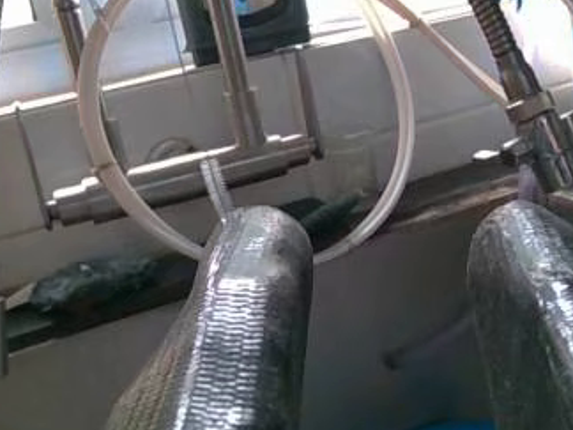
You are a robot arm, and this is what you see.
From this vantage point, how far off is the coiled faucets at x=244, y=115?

Roughly 47.0 cm from the viewpoint.

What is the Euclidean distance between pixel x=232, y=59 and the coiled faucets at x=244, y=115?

approx 3.8 cm

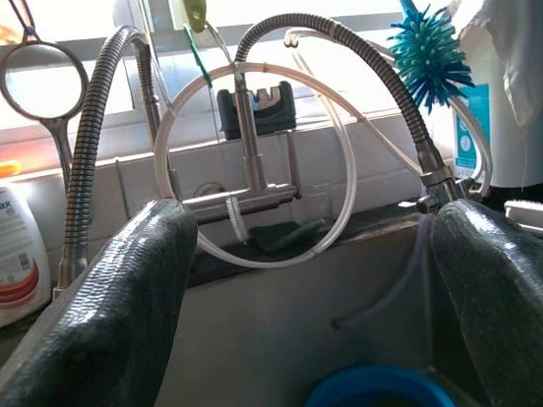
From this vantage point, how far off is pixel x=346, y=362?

Roughly 47.5 cm from the viewpoint.

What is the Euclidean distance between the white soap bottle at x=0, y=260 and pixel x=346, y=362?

approx 38.7 cm

